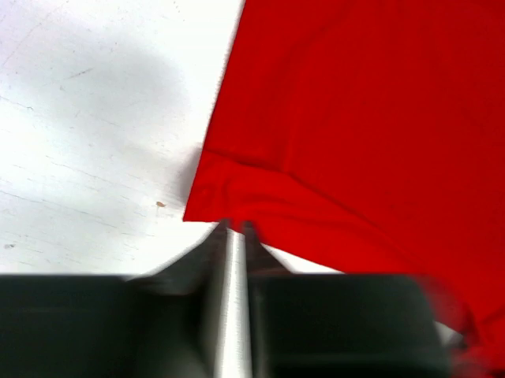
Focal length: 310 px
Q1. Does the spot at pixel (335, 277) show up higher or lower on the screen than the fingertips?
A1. In the photo, the spot at pixel (335, 277) appears lower than the fingertips.

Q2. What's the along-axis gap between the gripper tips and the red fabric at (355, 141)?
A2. 4.5in along the approach axis.

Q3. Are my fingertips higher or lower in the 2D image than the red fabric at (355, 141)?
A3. In the 2D image, the fingertips appear lower than the red fabric at (355, 141).

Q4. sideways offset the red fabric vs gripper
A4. 3.8in right to line up with the red fabric.

